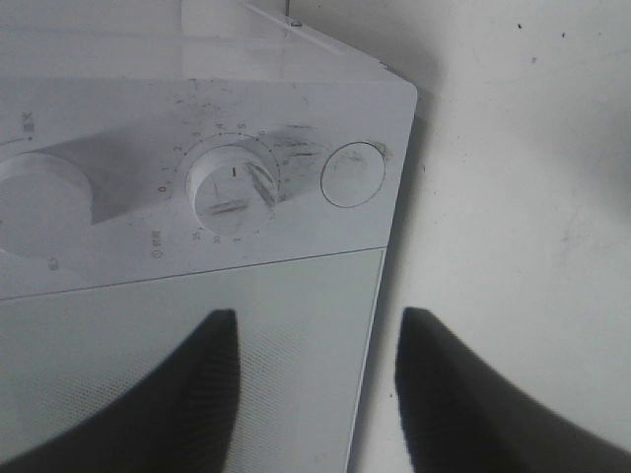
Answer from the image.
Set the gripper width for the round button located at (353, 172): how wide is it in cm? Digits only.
3.5

